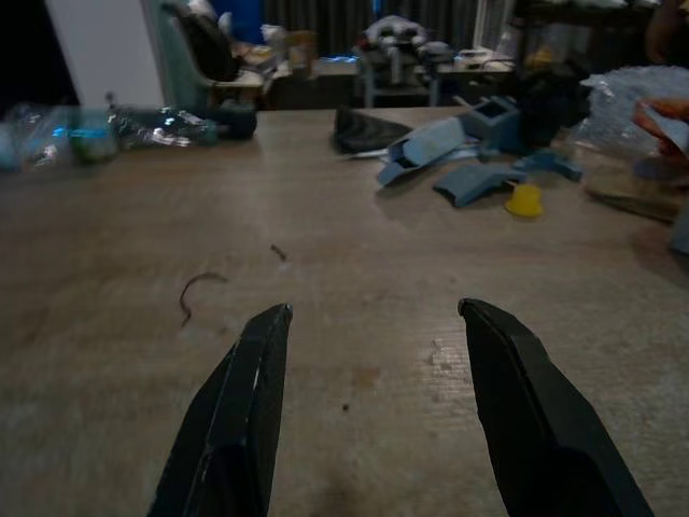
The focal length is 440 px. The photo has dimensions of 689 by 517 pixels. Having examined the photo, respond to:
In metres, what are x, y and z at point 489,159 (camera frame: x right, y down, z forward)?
(0.150, -0.098, 0.455)

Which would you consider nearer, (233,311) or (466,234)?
(233,311)

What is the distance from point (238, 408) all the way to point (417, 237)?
0.255 metres

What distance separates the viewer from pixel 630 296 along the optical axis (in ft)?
0.820

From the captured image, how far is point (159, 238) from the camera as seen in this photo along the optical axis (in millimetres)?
316

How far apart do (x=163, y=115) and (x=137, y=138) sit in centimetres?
3.9

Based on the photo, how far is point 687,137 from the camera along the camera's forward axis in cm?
36.1

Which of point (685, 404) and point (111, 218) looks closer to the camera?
point (685, 404)

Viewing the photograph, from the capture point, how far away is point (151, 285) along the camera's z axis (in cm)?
26.4

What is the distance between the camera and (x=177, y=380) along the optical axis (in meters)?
0.198

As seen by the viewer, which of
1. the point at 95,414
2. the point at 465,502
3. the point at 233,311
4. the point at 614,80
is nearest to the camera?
the point at 465,502

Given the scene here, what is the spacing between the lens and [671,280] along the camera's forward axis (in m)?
0.264

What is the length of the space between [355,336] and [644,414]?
0.129m

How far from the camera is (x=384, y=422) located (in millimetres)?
177

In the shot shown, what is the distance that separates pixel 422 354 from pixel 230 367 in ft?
0.476

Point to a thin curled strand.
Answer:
(182, 299)

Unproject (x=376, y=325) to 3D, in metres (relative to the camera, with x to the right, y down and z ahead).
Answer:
(0.016, 0.038, 0.230)

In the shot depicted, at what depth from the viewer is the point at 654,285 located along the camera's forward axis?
0.260 m
